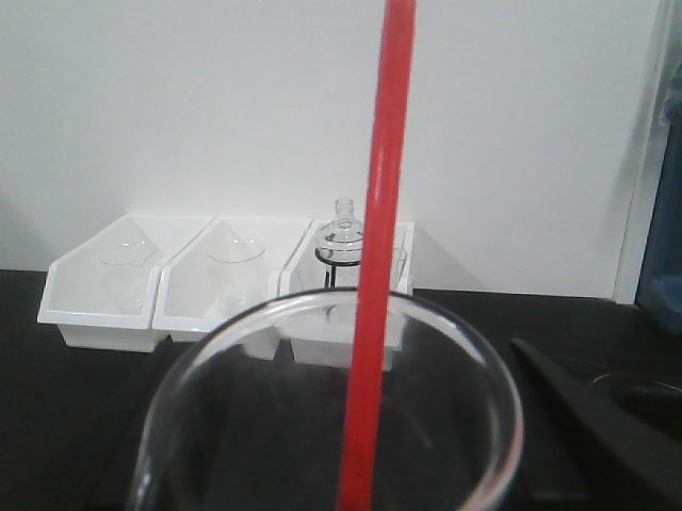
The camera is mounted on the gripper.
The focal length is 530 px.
How far away from the viewer does the dark bar at column 582, row 422 sit? Around 8.0 centimeters.
Please report the distance between the lens and the red spoon at column 384, row 213. Around 7.8 centimeters.
Estimate how far from the lens the spot at pixel column 139, row 134 is. Around 79.4 centimeters.
What's the z-distance of the spot at pixel column 137, row 418 from the camera? Around 9.0 centimeters.
Could you estimate how much farther the spot at pixel column 437, row 220 is from the camera than the spot at pixel column 580, row 443? Around 68.8 centimeters.
The spot at pixel column 415, row 236 closer than 200 centimeters to the lens? (Y/N) Y.
